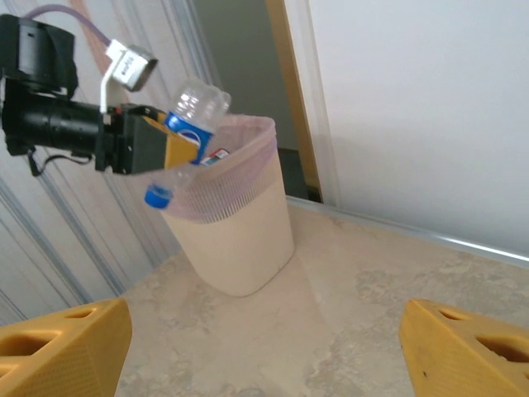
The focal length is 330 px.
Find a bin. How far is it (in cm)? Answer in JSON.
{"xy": [240, 236], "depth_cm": 59.0}
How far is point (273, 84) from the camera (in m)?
2.342
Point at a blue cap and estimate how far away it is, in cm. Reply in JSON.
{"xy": [157, 196], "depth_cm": 42.7}
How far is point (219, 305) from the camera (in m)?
0.664
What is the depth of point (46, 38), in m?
0.314
